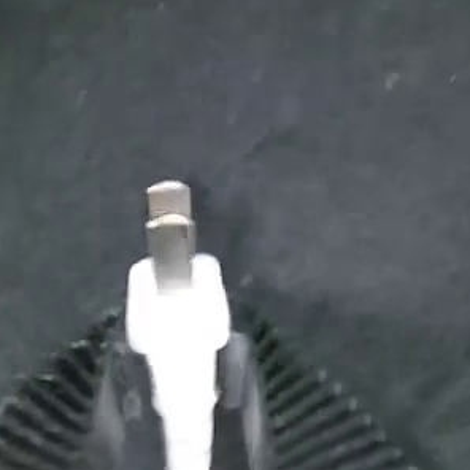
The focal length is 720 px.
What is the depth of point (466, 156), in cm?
11.8
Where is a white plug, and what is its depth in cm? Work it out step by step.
Position in the image: (175, 310)
Endpoints: (127, 337), (229, 337)
Size in the image = 229 - 127 = 102 px
True size: about 1.6 cm
Distance = focal length * true size / size in the image = 720 * 1.6 / 102 = 11.3 cm
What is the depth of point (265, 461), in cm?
9.2
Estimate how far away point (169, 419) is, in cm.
11.7
